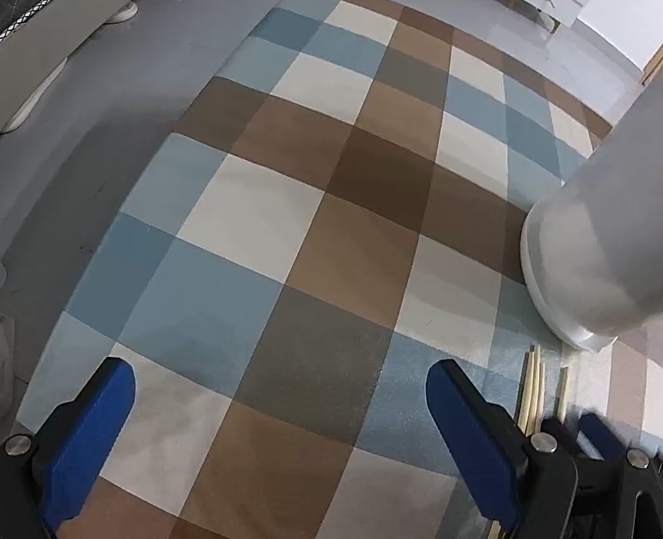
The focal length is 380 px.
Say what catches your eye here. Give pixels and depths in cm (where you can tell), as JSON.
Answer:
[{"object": "checked rug", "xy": [330, 224], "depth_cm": 21.6}, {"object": "holder", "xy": [616, 224]}]

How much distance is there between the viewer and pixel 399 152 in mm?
253

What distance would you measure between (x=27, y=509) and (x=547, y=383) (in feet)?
0.85

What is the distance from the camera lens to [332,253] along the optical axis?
0.21 meters

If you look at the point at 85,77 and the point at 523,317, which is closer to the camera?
the point at 523,317

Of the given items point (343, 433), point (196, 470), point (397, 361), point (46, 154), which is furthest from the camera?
point (46, 154)

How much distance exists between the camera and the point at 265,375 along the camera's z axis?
17.5 centimetres

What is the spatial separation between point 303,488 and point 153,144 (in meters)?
0.63

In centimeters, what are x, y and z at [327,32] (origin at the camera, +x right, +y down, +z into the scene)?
(0.3, -21.2, 29.7)

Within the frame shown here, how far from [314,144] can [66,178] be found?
21.43 inches

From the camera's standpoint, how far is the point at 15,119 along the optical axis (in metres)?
0.53

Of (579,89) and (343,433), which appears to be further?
(579,89)

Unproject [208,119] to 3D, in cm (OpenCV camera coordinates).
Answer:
(-7.8, -9.7, 22.6)

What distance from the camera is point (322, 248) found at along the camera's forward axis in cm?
20.9

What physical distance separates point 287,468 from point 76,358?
0.11 meters

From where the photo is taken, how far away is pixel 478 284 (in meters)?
0.23

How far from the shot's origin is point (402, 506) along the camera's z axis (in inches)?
6.45

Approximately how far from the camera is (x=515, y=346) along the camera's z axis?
0.706 feet
